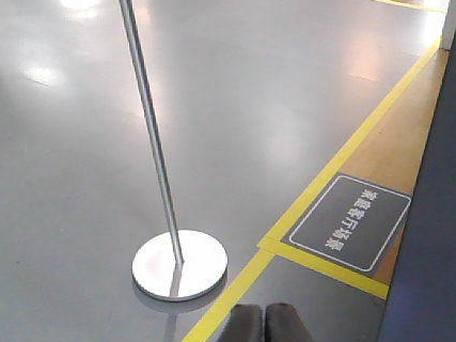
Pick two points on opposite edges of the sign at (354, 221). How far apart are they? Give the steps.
Physical size ≈ 29.9 cm
Opposite edges: (312, 204), (393, 237)
Size in pixels = sqrt((393 - 312)^2 + (237 - 204)^2) = 87 px
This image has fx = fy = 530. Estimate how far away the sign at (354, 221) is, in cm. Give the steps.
Depth = focal length * physical size / size in pixels = 530 * 29.9 / 87 = 182.1 cm
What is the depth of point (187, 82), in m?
2.568
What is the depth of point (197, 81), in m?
2.577
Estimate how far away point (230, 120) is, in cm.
229.0
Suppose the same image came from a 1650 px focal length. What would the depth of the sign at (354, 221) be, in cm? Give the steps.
Depth = focal length * physical size / size in pixels = 1650 * 29.9 / 87 = 567.1 cm
